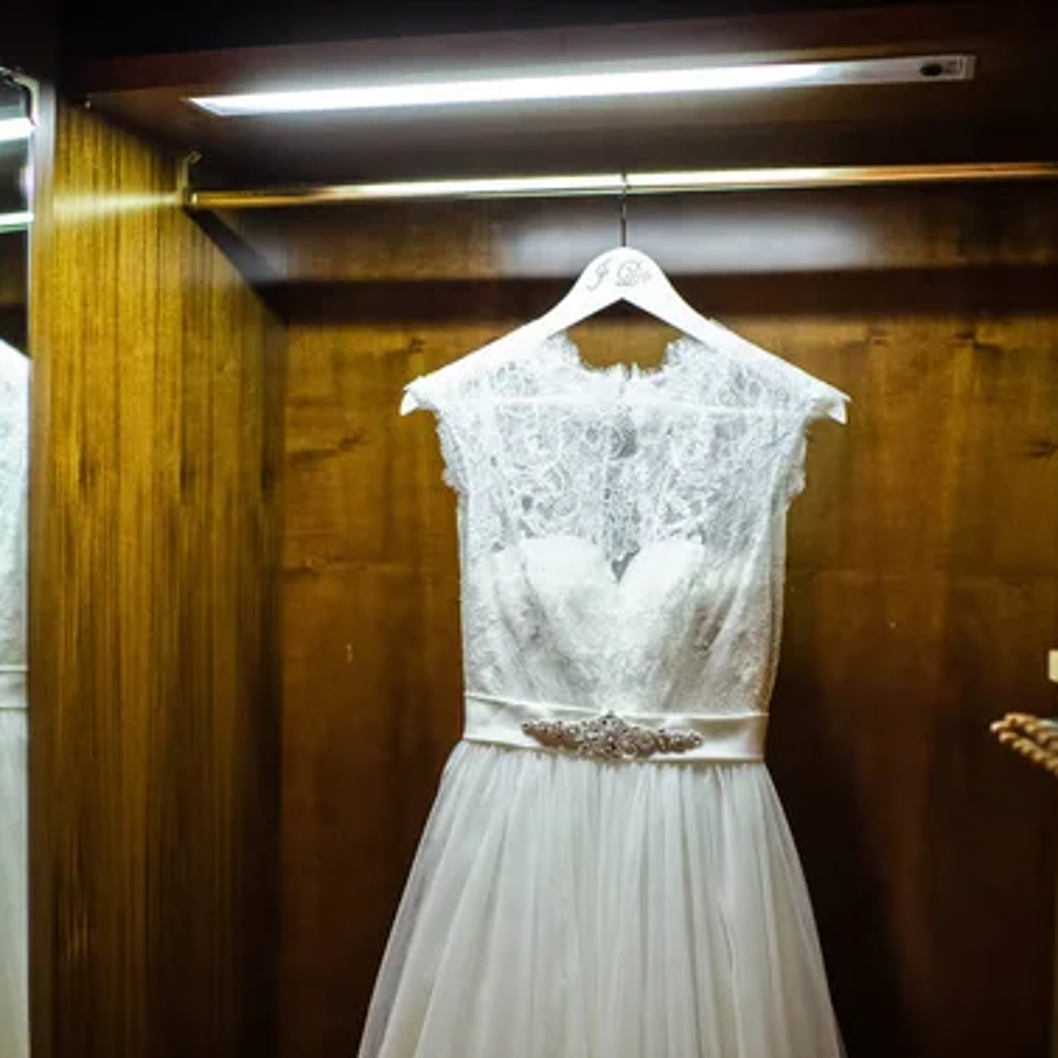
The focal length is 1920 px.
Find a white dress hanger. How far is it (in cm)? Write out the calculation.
Pixel: (649, 298)
Edges: (408, 394), (846, 394)
Span in the image = 846 - 408 = 438 px
True span ≈ 44.4 cm
Depth = focal length * true span / span in the image = 1920 * 44.4 / 438 = 194.6 cm
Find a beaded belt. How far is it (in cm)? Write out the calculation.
Pixel: (615, 731)
Edges: (467, 719), (764, 742)
Span in the image = sqrt((764 - 467)^2 + (742 - 719)^2) = 298 px
True span ≈ 29.3 cm
Depth = focal length * true span / span in the image = 1920 * 29.3 / 298 = 188.8 cm
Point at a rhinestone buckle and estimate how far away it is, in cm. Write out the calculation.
Pixel: (610, 736)
Edges: (523, 731), (700, 745)
Span in the image = sqrt((700 - 523)^2 + (745 - 731)^2) = 178 px
True span ≈ 17.4 cm
Depth = focal length * true span / span in the image = 1920 * 17.4 / 178 = 187.7 cm
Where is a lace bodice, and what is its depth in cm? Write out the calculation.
Pixel: (621, 523)
Edges: (610, 708), (638, 371)
Span in the image = sqrt((638 - 610)^2 + (708 - 371)^2) = 338 px
True span ≈ 33.4 cm
Depth = focal length * true span / span in the image = 1920 * 33.4 / 338 = 189.7 cm
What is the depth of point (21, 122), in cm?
182.7
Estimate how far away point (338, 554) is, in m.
2.30
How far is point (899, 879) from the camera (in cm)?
215.4
